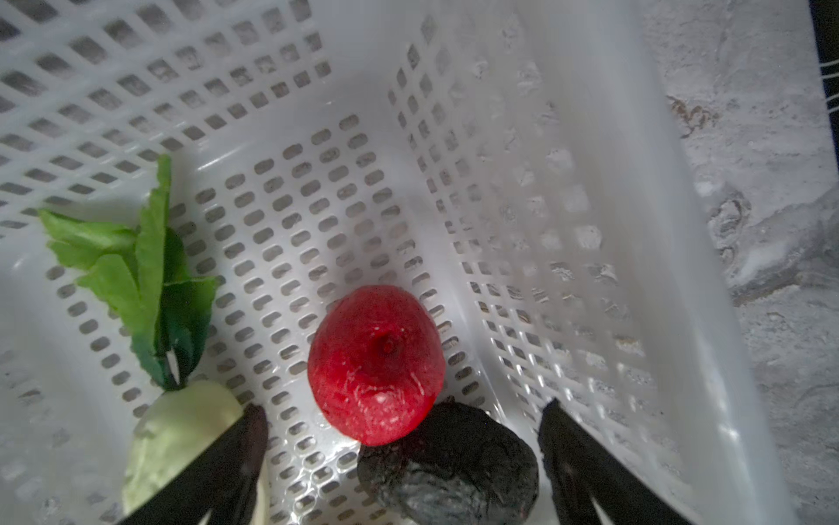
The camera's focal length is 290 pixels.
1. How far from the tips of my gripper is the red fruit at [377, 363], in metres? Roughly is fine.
0.02 metres
